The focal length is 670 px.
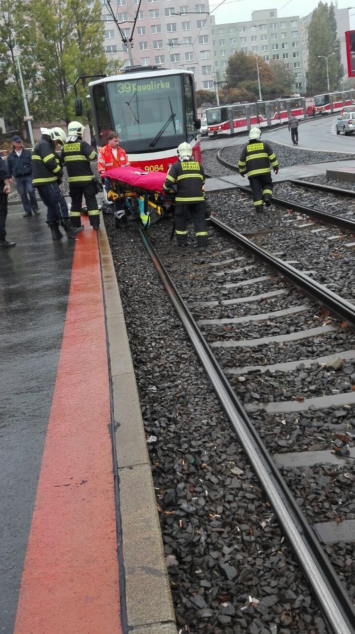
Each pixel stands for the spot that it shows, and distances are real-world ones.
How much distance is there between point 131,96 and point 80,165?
178 inches

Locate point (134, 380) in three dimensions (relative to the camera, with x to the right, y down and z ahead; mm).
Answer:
(-309, 457, 4822)

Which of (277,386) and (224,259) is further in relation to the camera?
(224,259)

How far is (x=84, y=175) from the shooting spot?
11381 mm

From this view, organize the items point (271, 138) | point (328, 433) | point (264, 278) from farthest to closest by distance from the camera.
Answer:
1. point (271, 138)
2. point (264, 278)
3. point (328, 433)

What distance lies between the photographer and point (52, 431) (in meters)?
4.19

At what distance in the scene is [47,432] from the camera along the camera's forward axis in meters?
4.18

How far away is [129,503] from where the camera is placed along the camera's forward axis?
325cm

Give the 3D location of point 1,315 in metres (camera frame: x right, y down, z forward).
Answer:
(-1.92, -0.02, 7.33)

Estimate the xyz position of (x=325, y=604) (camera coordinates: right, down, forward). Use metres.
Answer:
(0.61, 1.17, 2.78)

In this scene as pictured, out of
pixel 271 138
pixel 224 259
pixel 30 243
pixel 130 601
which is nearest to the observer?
pixel 130 601

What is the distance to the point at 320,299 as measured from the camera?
23.5 feet

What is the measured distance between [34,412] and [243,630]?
225 centimetres

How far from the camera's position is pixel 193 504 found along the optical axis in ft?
12.0

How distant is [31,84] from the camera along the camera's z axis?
165ft

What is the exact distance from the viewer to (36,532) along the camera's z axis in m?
3.13

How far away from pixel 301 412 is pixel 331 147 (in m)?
30.3

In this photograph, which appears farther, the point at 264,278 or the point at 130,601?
the point at 264,278

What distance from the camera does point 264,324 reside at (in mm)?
6770

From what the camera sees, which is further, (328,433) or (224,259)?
(224,259)

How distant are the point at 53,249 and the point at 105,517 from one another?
8436 millimetres

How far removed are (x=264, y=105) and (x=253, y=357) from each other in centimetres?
5837

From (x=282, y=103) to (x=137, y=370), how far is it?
201 feet
